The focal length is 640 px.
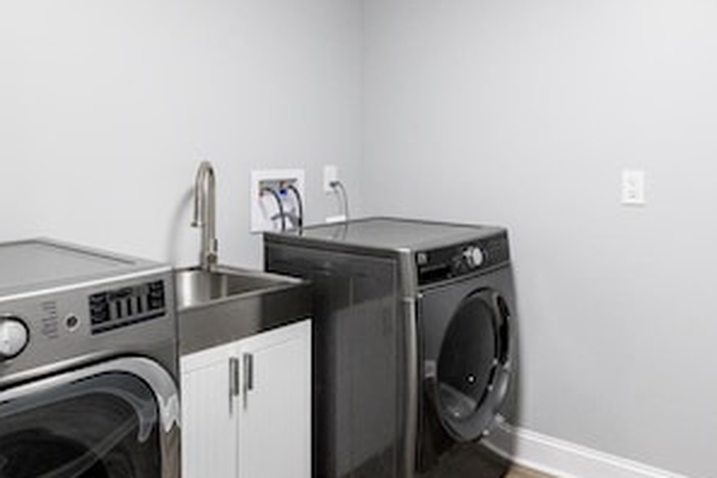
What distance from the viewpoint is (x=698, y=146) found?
7.09 feet

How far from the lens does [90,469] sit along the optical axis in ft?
4.78

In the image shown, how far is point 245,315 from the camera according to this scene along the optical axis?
2.06 metres

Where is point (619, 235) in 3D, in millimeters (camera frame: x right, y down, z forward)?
(996, -23, 2401)

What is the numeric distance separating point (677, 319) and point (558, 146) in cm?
78

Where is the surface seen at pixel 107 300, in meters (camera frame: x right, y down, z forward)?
(-0.52, 0.12, 1.43)

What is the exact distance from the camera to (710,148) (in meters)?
2.14

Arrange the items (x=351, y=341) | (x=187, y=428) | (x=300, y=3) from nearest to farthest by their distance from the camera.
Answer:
(x=187, y=428) → (x=351, y=341) → (x=300, y=3)

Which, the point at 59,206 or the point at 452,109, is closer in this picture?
the point at 59,206

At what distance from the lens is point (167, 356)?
1.55 metres

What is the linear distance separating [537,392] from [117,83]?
201 cm

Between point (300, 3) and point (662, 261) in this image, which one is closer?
point (662, 261)

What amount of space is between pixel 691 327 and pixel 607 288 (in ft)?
1.06

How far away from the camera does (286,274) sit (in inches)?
97.4

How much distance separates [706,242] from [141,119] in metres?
2.03

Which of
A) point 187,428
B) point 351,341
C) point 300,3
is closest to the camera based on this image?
point 187,428

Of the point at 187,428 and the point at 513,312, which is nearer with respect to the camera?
the point at 187,428

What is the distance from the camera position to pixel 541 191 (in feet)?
8.50

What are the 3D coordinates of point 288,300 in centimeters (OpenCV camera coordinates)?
(-22, 19, 220)

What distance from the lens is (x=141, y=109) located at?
2.28 metres

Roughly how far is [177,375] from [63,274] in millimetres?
341

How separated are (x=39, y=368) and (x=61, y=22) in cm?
123

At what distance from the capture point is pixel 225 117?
2.56 meters
